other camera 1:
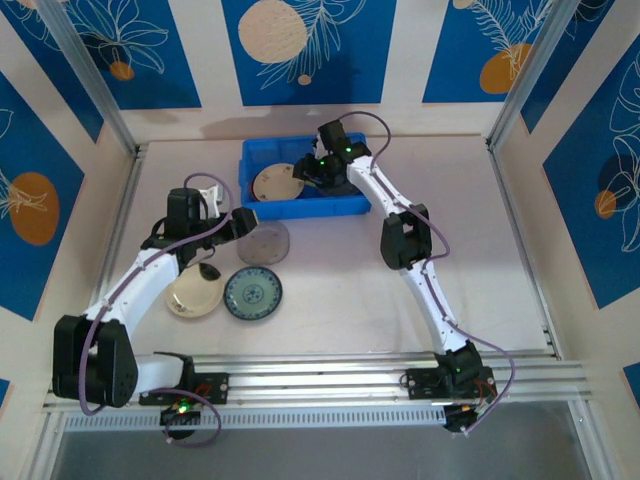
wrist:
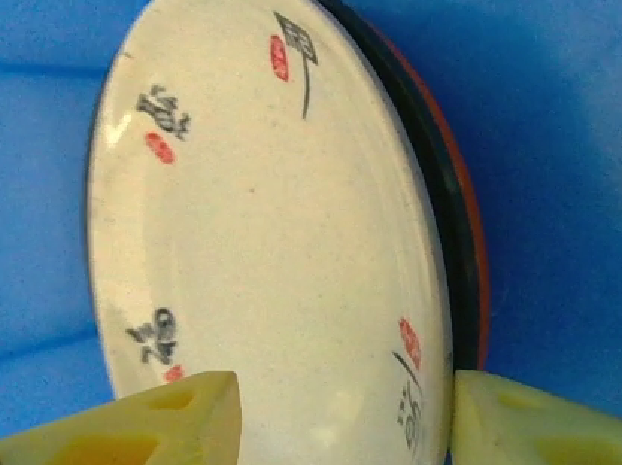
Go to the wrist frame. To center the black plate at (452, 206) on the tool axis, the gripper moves 18 millimetres to the right and 24 millimetres up.
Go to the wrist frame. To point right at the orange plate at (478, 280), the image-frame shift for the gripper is up.
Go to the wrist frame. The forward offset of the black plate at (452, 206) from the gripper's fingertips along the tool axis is 21 millimetres.
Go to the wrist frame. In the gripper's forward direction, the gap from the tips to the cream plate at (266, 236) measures 64 millimetres.
